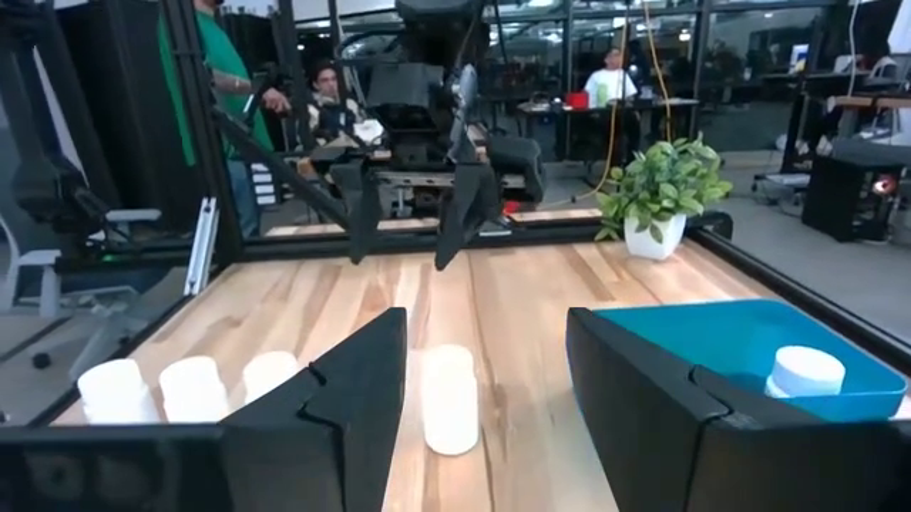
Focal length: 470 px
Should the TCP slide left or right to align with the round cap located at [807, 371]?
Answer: Looks like right.
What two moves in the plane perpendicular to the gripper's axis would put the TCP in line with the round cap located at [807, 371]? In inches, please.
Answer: It's 8.4 in right and 4.6 in down in the gripper's frame.
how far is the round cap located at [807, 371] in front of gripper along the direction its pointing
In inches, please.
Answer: 5.9 in.
